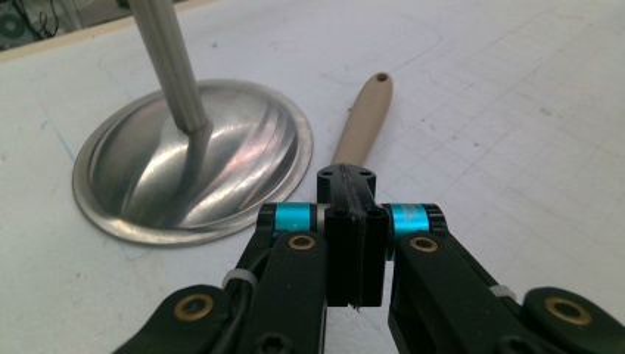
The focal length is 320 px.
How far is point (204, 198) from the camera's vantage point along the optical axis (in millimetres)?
176

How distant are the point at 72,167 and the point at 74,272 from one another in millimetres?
77

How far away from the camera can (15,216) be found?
174mm

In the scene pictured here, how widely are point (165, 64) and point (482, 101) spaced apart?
0.22 metres

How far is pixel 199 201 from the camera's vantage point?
175 mm

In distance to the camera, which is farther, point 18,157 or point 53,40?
point 53,40

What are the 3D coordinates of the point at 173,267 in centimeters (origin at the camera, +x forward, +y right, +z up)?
(15.6, -6.8, -4.4)

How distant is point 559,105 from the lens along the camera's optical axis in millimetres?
243

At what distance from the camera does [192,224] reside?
0.546 ft

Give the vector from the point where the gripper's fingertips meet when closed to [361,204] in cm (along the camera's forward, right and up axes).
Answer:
(-3.4, 0.3, 0.1)

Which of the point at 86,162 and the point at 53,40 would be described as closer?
the point at 86,162

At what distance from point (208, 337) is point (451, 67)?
29.3cm

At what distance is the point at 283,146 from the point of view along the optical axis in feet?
0.68

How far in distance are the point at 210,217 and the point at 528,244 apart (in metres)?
0.17

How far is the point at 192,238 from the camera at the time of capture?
16.3 centimetres

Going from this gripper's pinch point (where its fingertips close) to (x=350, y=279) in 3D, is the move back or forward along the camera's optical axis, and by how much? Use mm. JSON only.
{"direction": "back", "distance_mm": 38}

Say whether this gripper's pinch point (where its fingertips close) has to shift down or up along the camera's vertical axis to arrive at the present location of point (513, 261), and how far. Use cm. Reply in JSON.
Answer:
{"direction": "down", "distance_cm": 3.5}

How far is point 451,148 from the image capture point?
21.1 centimetres

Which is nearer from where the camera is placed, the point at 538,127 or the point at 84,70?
the point at 538,127

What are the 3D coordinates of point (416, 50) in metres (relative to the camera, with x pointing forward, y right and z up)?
(0.295, 0.096, 0.117)

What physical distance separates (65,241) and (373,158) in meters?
0.18

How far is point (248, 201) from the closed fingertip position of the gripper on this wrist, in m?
0.08

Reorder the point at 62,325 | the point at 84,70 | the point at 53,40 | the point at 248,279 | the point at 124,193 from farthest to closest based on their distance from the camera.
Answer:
the point at 53,40, the point at 84,70, the point at 124,193, the point at 62,325, the point at 248,279

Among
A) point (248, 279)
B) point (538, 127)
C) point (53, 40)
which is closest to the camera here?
point (248, 279)

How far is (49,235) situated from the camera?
0.548ft

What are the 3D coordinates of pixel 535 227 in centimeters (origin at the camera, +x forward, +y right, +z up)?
(17.2, 12.1, -2.7)

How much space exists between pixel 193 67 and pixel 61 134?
112mm
